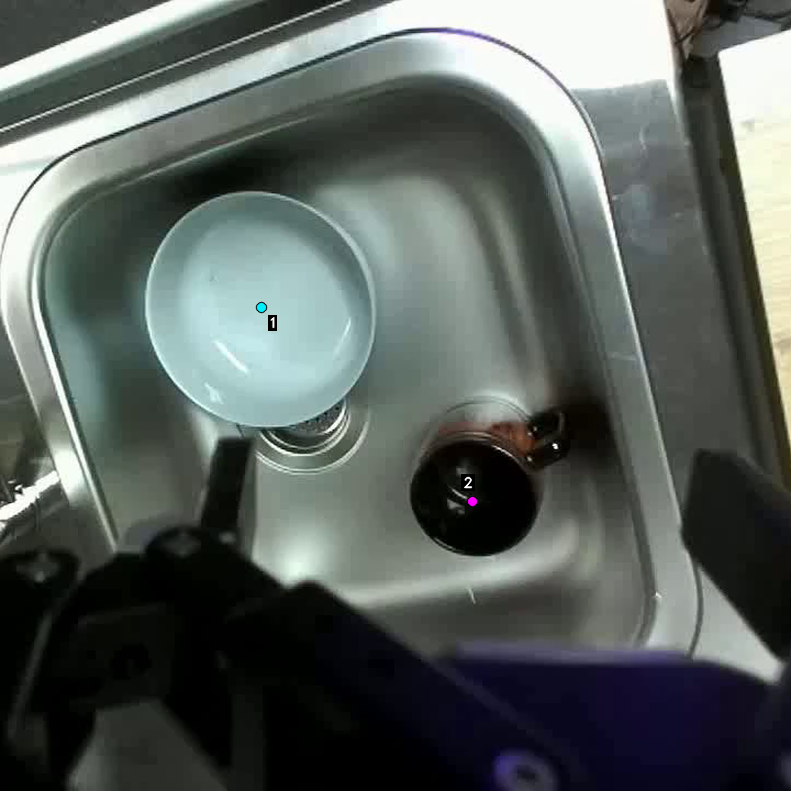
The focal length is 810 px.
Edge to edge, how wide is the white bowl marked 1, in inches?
7.3
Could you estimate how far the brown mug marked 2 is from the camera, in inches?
22.7
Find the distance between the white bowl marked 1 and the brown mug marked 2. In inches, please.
9.0
